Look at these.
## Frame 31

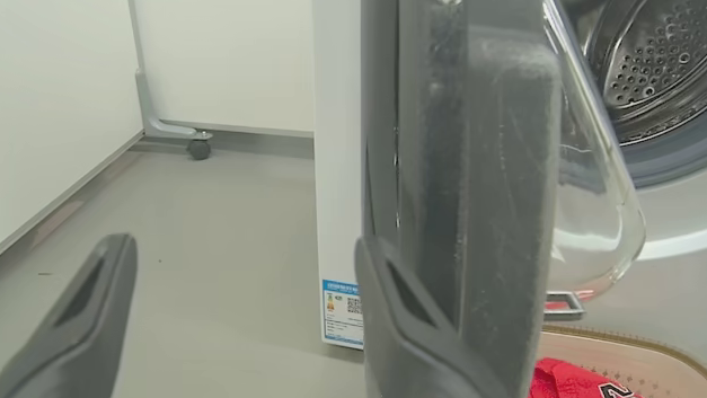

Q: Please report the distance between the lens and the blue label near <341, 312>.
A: 79 centimetres
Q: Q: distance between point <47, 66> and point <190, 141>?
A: 49 centimetres
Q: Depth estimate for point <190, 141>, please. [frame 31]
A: 149 centimetres
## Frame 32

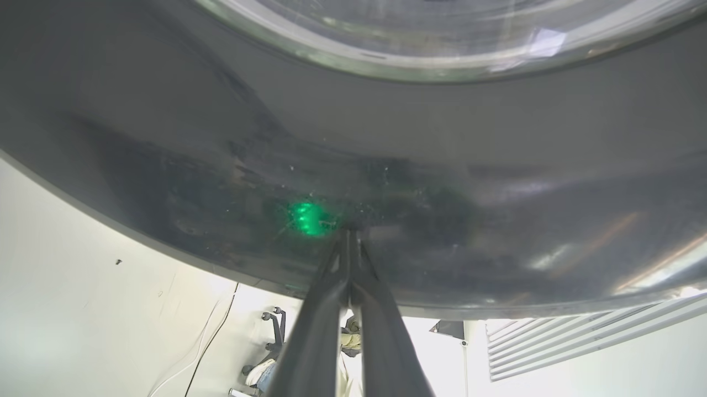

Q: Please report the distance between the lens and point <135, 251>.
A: 62 centimetres
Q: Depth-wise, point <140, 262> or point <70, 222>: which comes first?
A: Point <70, 222>
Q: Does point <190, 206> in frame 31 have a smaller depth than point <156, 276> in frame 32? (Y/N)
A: N
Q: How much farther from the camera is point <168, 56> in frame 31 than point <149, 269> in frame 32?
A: 67 centimetres
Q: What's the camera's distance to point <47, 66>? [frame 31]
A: 105 centimetres
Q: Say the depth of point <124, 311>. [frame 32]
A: 62 centimetres
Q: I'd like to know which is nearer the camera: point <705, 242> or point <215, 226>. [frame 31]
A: Point <705, 242>
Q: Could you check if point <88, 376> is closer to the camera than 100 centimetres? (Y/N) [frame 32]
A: Y
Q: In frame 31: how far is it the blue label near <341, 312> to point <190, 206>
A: 61 centimetres
